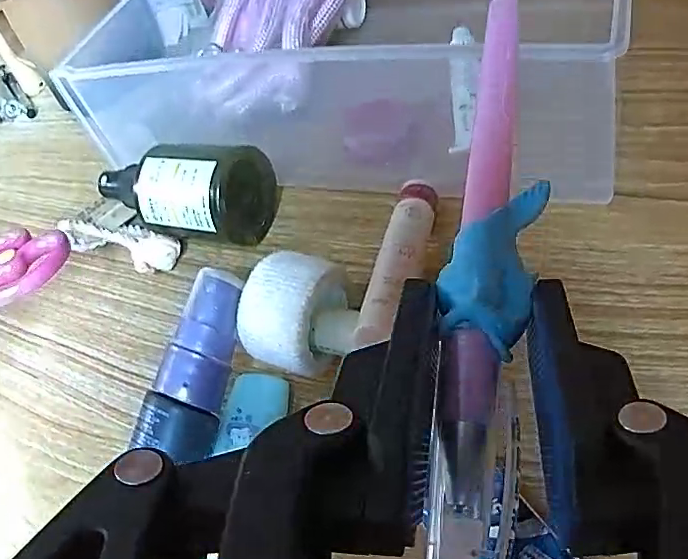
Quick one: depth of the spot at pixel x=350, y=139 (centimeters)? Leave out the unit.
23.0
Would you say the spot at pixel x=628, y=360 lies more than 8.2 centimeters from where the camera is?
Yes.
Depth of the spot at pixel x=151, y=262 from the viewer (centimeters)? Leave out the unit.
26.8
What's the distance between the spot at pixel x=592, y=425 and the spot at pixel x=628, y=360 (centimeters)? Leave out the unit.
11.1
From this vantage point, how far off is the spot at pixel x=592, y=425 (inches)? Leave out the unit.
3.1
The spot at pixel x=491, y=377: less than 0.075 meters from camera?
No.
